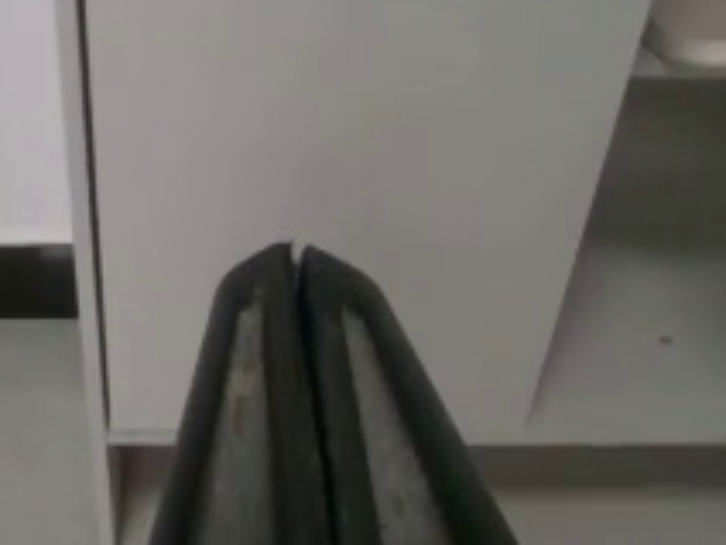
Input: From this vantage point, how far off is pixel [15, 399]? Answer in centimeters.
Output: 76.6 cm.
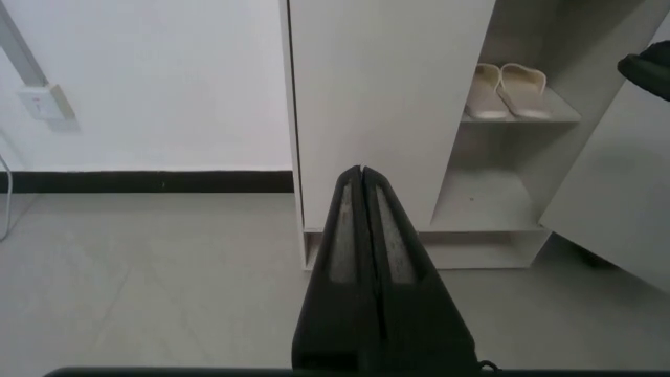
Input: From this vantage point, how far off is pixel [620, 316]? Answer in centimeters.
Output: 65.0 cm.
